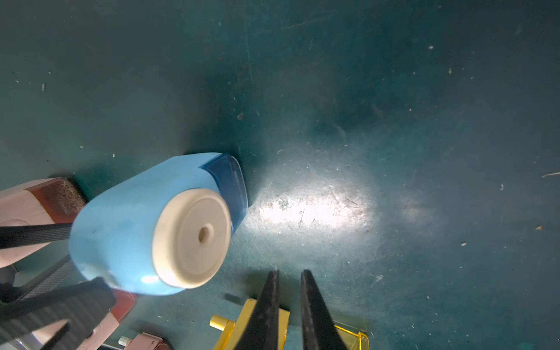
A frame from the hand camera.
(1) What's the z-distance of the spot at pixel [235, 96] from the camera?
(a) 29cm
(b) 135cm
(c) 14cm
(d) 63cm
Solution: c
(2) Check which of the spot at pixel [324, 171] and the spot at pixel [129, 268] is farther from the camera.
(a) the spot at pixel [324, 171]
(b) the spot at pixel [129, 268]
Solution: a
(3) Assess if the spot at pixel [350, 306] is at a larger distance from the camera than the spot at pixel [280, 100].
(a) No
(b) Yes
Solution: b
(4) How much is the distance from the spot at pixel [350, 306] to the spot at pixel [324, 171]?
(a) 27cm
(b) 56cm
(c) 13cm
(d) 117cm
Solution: c
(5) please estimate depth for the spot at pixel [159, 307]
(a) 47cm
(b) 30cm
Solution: b
